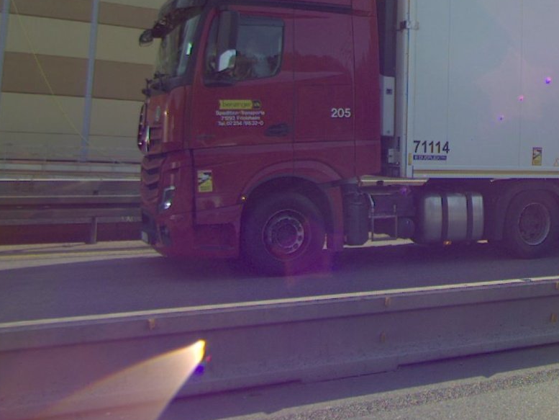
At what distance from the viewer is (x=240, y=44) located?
8.96 meters

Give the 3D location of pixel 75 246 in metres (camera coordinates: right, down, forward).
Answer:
(-2.71, 0.46, 10.81)

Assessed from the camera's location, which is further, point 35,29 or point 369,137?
point 35,29

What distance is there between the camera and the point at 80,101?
49.2 m

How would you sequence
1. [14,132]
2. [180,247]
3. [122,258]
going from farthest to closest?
[14,132] → [122,258] → [180,247]

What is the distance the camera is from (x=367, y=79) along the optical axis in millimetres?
8823

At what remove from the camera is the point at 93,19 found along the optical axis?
1959 inches

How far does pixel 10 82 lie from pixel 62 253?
135 feet

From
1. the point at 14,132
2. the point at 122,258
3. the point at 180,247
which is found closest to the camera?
the point at 180,247

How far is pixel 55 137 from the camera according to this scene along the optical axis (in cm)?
4871

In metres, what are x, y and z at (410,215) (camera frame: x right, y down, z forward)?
(1.75, 0.08, 9.44)

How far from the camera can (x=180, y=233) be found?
8351 mm

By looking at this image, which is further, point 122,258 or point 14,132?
point 14,132

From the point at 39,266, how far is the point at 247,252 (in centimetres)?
243

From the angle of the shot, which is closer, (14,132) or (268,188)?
(268,188)

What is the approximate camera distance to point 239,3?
27.3 feet

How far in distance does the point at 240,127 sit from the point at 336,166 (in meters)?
1.26

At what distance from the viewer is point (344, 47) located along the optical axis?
8712mm

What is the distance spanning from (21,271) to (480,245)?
236 inches

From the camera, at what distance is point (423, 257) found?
9572mm

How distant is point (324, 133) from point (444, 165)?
173 cm

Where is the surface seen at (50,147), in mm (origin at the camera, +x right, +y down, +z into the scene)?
(-13839, -3903, 48623)

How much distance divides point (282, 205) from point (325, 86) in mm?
1468
